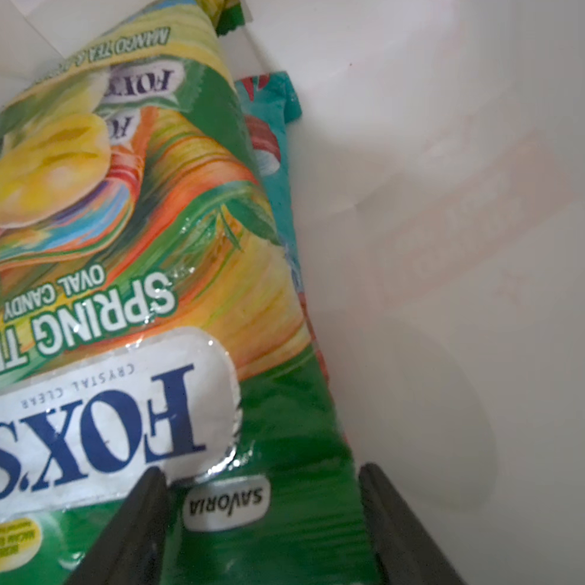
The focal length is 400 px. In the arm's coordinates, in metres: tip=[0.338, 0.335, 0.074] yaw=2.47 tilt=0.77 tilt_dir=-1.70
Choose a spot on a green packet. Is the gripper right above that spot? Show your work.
Green packet: pixel (96, 301)
Spot straight below the gripper: (257, 488)
Offset right in the picture ≈ -0.042 m
Offset up in the picture ≈ 0.042 m
Picture right, in the arm's axes = (cos(yaw), sin(yaw)) = (cos(2.47), sin(2.47)) = (-0.783, 0.622)
Picture up, in the arm's axes = (-sin(yaw), cos(yaw)) = (-0.622, -0.783)
Move = offset right * picture right + offset up * picture up = -0.042 * (-0.783, 0.622) + 0.042 * (-0.622, -0.783) = (0.007, -0.059) m
New position = tip + move = (0.338, 0.335) + (0.007, -0.059) = (0.345, 0.276) m
Length of the move = sqrt(0.007^2 + (-0.059)^2) = 0.059 m
Lined up (within 0.02 m)? 0.059 >= 0.02, so no
